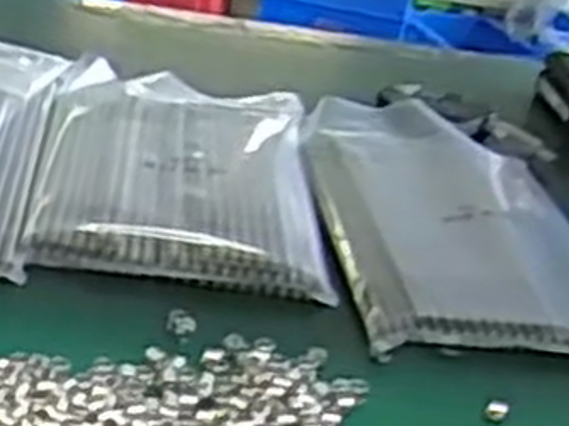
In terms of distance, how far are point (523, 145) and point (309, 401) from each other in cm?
47.4

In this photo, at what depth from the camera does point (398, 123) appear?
1.00 meters

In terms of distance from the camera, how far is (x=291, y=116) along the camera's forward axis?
1001 mm

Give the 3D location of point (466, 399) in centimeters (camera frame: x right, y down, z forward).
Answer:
(9.7, 10.0, 68.4)

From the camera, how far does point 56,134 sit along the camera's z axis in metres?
0.87

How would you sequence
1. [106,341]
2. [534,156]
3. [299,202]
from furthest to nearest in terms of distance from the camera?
[534,156], [299,202], [106,341]

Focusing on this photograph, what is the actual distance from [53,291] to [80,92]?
279mm

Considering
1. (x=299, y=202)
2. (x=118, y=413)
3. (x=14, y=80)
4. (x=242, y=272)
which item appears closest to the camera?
(x=118, y=413)

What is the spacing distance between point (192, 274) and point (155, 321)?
0.06m

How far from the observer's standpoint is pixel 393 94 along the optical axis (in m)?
1.08

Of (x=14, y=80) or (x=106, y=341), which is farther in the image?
(x=14, y=80)

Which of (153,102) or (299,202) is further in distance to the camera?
(153,102)

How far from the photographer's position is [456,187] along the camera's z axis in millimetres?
907

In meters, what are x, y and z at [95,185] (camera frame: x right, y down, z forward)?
(-0.122, -0.018, 0.810)

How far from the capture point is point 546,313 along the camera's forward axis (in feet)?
2.49

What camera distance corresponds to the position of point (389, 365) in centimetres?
70.7

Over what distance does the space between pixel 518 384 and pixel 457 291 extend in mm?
75

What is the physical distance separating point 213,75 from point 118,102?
0.17 metres

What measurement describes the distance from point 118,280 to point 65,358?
0.10 m

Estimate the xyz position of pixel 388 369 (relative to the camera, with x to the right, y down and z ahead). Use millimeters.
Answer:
(57, 87, 705)

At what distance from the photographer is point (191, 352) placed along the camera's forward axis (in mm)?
669

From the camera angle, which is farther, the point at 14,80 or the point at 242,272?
the point at 14,80

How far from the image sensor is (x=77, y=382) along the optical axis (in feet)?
2.03
